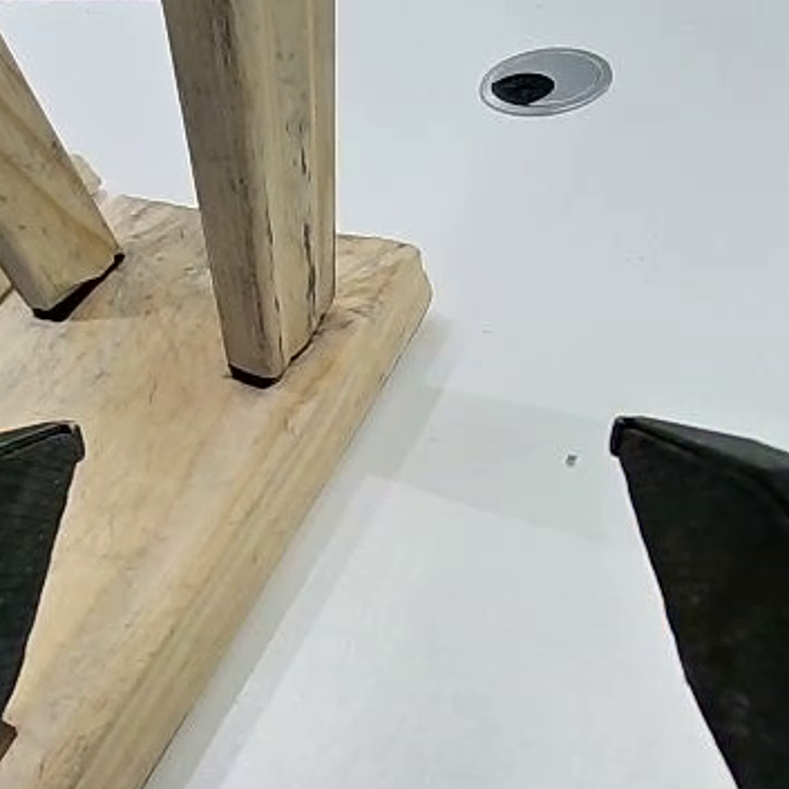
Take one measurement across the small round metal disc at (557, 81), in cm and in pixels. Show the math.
True size ~ 5.6 cm
Endpoints: (483, 81), (611, 81)
Size in pixels = 611 - 483 = 128 px
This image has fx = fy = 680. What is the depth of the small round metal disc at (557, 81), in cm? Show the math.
Distance from the camera = focal length * true size / size in pixels = 680 * 5.6 / 128 = 29.7 cm
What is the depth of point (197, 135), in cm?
15.4
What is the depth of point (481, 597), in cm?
17.2
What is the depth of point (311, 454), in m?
0.19
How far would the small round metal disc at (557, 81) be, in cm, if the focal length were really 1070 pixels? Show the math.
Distance from the camera = focal length * true size / size in pixels = 1070 * 5.6 / 128 = 46.8 cm
